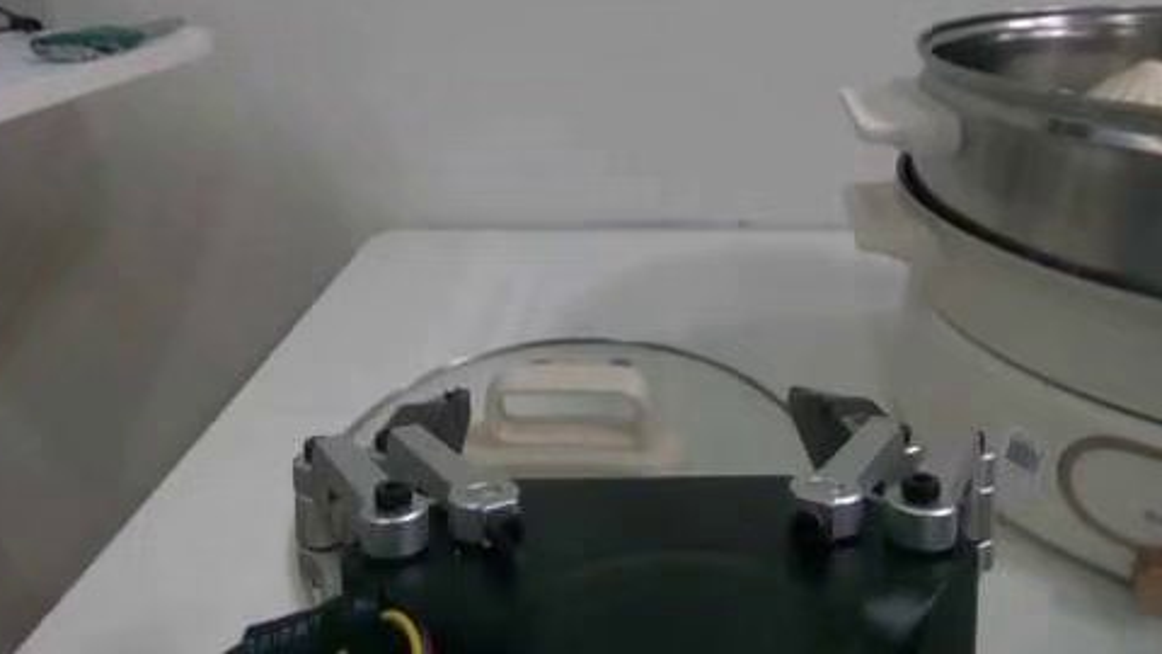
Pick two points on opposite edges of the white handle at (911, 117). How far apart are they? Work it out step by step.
Physical span ~ 4.8 cm
Edge pixels: (850, 117), (957, 117)
Span in pixels = 957 - 850 = 107 px
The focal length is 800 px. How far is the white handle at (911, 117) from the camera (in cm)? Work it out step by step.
Distance from the camera = focal length * physical span / span in pixels = 800 * 4.8 / 107 = 35.9 cm
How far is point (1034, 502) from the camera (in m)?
0.36
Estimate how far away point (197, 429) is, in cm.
91.8
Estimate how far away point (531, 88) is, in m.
0.73
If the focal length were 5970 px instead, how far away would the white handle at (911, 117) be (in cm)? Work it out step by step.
Distance from the camera = focal length * physical span / span in pixels = 5970 * 4.8 / 107 = 267.8 cm
